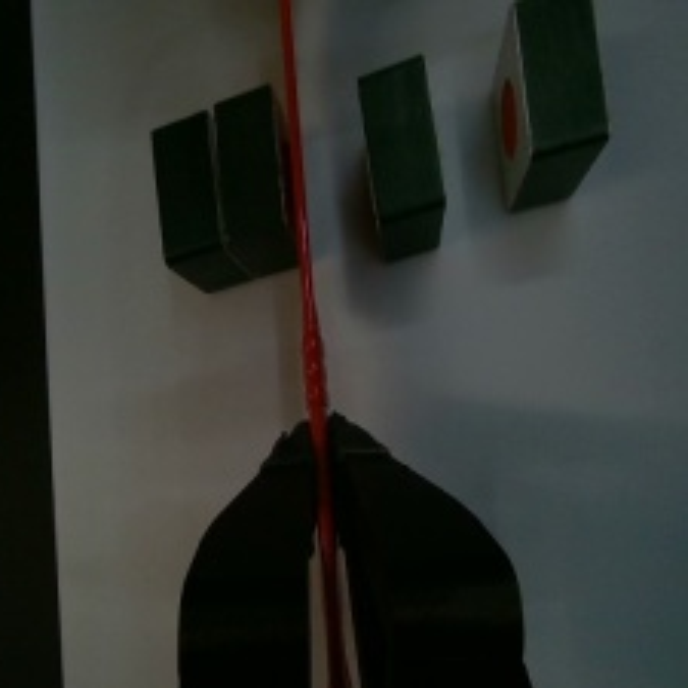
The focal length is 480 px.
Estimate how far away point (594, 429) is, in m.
0.165
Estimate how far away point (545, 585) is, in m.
0.167
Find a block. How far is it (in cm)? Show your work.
Location: (405, 160)
Opposite edges: (367, 163), (439, 152)
Apparent size = sqrt((439 - 367)**2 + (163 - 152)**2) = 73 px
Physical size ~ 2.2 cm
Depth = focal length * physical size / apparent size = 480 * 2.2 / 73 = 14.5 cm
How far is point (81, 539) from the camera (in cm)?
21.3
